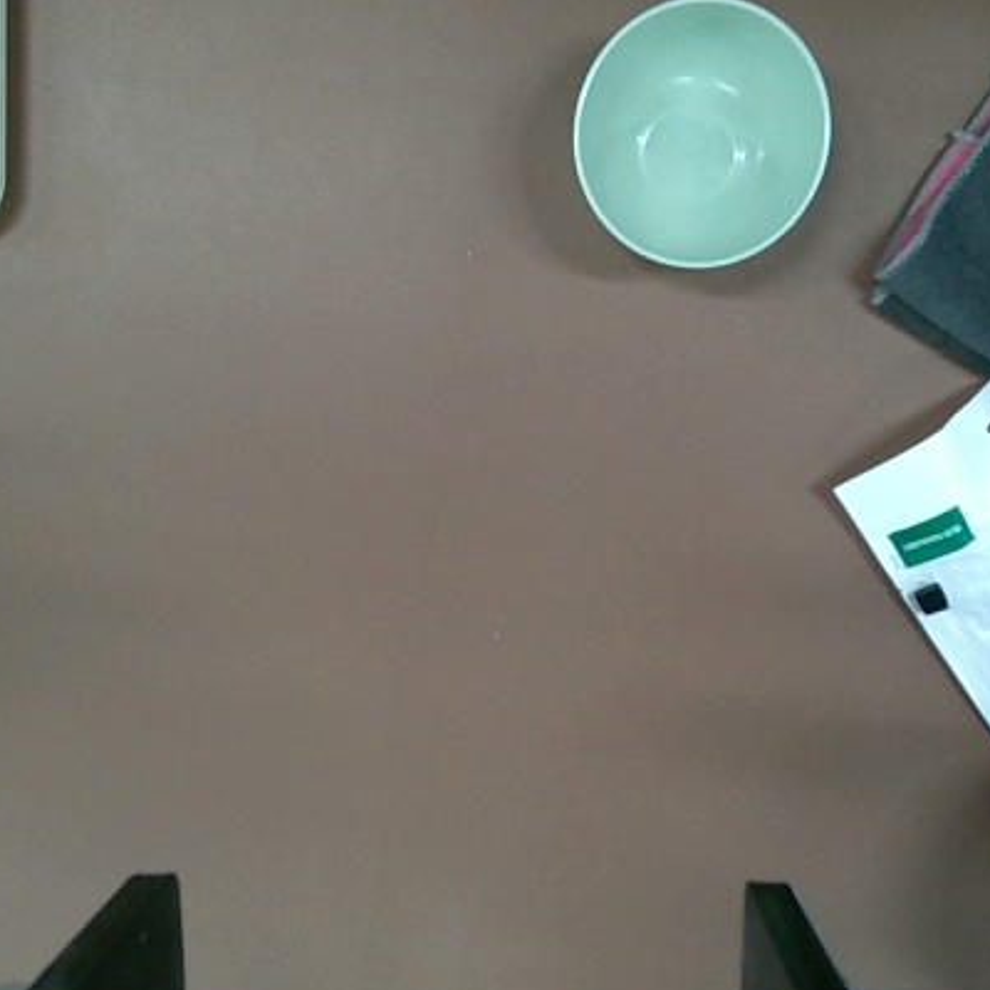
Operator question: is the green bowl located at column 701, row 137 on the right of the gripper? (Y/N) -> Y.
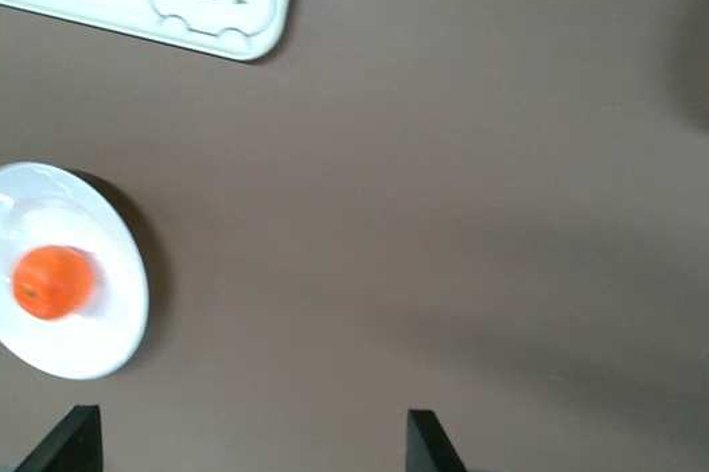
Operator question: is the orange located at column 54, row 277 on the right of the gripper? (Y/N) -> N.
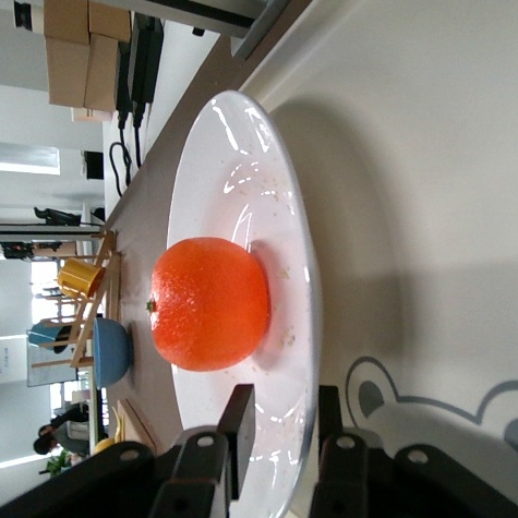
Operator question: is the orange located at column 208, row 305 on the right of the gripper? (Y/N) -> N.
